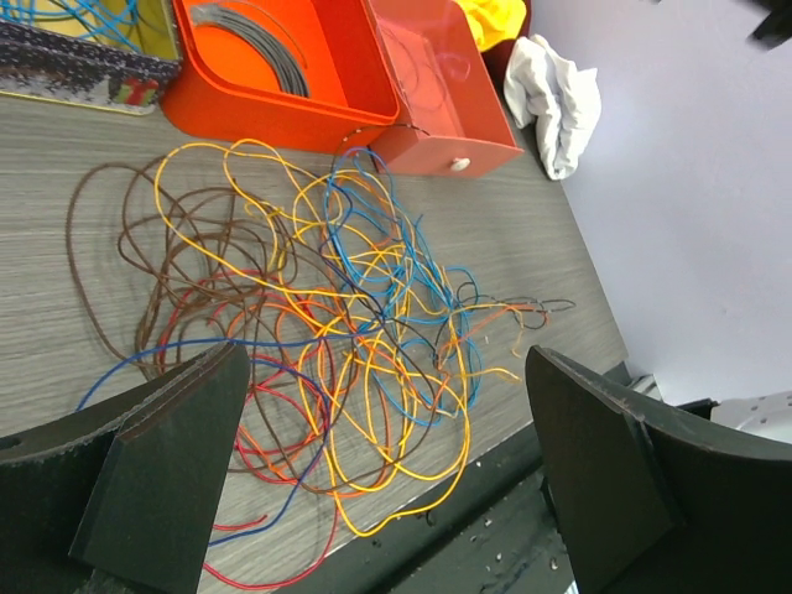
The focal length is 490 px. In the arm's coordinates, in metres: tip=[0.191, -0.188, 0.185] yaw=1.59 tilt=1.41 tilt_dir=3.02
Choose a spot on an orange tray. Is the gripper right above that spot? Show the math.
Orange tray: pixel (227, 98)
Where the gripper would land: (177, 445)
Offset right in the picture ≈ -0.029 m, ignoring height (the point only appears right of the landing spot because of the viewpoint)
Offset up in the picture ≈ 0.204 m
Picture right, in the arm's axes = (cos(yaw), sin(yaw)) = (cos(1.59), sin(1.59)) = (-0.019, 1.000)
Picture up, in the arm's axes = (-sin(yaw), cos(yaw)) = (-1.000, -0.019)
Move = offset right × picture right + offset up × picture up = -0.029 × (-0.019, 1.000) + 0.204 × (-1.000, -0.019) = (-0.203, -0.033) m
Goal = tip + move = (0.191, -0.188) + (-0.203, -0.033) = (-0.012, -0.221) m
Distance to move = √((-0.203)² + (-0.033)²) = 0.206 m
Lined up (within 0.02 m)? 0.206 ≥ 0.02, so no
